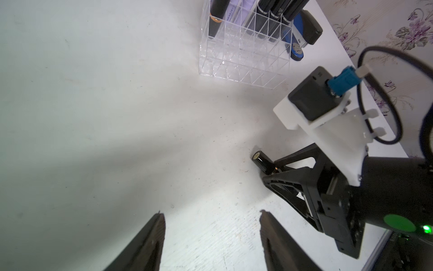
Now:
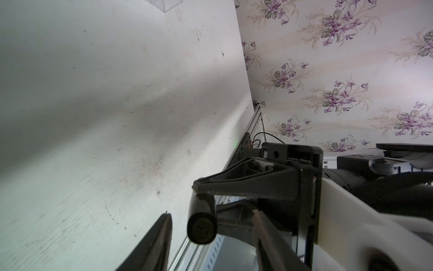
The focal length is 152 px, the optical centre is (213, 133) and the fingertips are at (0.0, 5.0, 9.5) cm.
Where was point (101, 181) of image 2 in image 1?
[222, 230]
